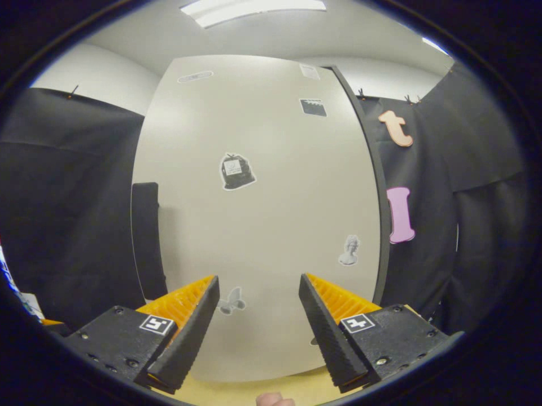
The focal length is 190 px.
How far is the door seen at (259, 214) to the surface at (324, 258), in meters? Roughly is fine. Roughly 0.12 m
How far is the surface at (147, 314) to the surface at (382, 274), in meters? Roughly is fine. Roughly 0.33 m
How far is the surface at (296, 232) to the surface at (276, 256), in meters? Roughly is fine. Roughly 0.05 m
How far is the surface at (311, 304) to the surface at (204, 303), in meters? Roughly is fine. Roughly 0.08 m
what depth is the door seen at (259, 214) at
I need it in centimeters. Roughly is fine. Roughly 25 cm
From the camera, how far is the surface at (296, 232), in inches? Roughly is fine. Roughly 10 in
